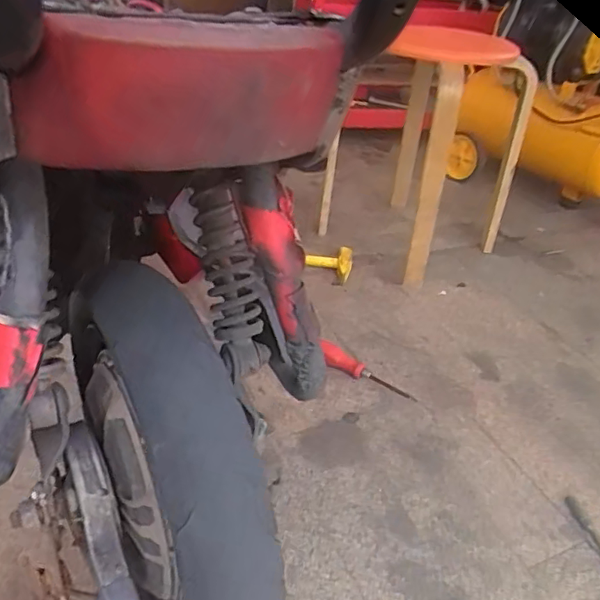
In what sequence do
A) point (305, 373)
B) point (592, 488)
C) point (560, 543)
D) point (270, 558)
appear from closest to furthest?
point (270, 558) → point (305, 373) → point (560, 543) → point (592, 488)

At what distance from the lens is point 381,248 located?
52.01 inches

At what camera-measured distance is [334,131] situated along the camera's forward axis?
0.986 ft

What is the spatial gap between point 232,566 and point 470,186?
5.121 ft

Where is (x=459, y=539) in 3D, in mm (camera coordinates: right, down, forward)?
(198, 299, 693)

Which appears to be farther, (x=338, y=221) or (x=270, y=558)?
(x=338, y=221)

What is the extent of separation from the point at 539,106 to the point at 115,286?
1.437 m

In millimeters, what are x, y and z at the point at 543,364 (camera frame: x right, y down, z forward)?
(442, 117, 1010)

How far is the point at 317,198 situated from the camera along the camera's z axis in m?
1.507

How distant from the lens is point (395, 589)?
633 mm

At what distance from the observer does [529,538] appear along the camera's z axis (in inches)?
27.61

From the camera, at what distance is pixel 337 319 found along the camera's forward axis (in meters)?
1.079

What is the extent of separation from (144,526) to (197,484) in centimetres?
10.1

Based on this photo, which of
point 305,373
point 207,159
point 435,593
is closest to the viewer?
point 207,159

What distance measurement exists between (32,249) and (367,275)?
97.6 centimetres

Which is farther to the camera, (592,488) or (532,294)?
(532,294)

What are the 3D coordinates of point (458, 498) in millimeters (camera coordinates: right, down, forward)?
(212, 266, 744)

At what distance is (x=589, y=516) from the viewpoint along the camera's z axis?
0.731 m

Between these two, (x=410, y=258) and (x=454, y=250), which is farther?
(x=454, y=250)

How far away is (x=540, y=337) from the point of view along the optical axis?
3.543 ft

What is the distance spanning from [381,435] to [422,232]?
1.588 feet

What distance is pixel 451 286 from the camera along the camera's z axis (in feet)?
3.969

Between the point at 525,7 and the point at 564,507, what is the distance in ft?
4.754
